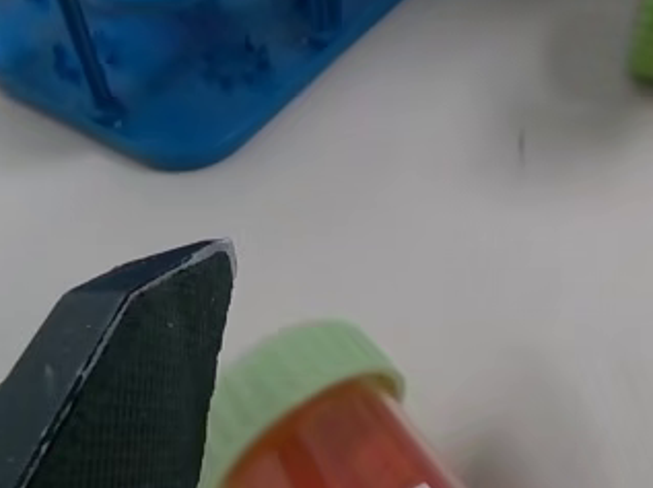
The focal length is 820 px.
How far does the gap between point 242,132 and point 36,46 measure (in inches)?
2.48

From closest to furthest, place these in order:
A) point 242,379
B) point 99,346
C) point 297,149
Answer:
point 99,346 < point 242,379 < point 297,149

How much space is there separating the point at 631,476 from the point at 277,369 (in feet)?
0.202

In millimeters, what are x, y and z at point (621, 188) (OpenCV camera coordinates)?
(65, -12, 172)

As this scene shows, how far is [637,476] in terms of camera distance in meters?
0.131

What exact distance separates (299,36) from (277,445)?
119mm

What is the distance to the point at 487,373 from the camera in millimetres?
146

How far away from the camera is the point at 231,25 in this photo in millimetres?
209

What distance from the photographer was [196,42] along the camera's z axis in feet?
0.680

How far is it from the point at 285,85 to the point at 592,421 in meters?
0.106

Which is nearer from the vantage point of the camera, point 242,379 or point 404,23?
point 242,379

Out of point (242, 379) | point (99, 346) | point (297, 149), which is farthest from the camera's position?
point (297, 149)

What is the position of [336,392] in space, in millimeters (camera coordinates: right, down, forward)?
(2, 22, 123)

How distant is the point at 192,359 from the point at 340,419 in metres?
0.037

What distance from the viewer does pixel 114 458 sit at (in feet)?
0.239

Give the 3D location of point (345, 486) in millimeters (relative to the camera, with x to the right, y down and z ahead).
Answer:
(3, 33, 115)

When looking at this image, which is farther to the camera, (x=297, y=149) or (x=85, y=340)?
(x=297, y=149)

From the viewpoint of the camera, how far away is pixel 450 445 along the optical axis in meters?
0.139

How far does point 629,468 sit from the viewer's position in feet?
0.433

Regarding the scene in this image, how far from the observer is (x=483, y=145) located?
0.605ft

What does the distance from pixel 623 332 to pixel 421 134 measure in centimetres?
6.7

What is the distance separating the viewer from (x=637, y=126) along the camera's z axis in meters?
0.184
